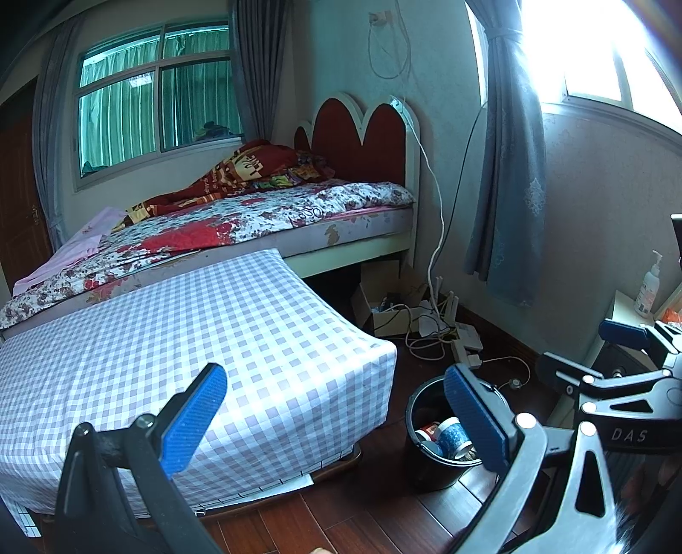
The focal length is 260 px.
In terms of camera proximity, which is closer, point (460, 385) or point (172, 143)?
point (460, 385)

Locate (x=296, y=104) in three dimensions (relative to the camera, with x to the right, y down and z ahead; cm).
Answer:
(-32.0, -163.4, 185.3)

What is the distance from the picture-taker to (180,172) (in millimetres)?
1680

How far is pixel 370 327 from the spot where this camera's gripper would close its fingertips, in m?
0.93

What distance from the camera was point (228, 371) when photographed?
34.1cm

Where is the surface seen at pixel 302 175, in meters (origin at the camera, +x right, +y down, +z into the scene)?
(-0.188, -0.710, 1.496)

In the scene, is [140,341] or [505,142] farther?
[505,142]

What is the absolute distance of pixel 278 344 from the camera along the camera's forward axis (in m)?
0.39

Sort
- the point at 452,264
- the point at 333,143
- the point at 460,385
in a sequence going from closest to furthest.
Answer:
the point at 460,385
the point at 452,264
the point at 333,143

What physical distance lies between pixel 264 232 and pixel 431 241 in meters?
0.74

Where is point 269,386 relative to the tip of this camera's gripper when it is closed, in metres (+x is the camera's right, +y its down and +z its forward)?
(-0.081, 0.088, 0.183)

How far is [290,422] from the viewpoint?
31.2cm

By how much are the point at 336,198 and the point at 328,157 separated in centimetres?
82.5

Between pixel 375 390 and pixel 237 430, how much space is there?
220 mm

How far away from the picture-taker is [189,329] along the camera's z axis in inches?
17.07

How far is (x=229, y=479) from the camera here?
0.31 m

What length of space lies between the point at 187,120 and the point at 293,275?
2.26 meters

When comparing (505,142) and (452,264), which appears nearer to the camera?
(505,142)

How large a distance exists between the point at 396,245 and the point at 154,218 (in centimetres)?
127.6

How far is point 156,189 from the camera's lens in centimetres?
161.7

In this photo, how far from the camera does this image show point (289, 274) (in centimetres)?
59.8

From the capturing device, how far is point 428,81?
80.3 centimetres

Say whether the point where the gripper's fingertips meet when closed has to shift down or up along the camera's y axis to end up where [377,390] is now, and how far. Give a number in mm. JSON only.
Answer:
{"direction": "down", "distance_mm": 124}

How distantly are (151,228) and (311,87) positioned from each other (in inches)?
62.49

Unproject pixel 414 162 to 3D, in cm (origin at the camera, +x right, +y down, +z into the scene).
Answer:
(35.7, -56.3, 100.9)

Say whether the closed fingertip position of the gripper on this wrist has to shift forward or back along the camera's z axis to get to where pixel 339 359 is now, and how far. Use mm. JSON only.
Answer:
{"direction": "forward", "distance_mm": 221}

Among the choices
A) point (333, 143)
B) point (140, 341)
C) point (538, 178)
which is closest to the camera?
point (140, 341)
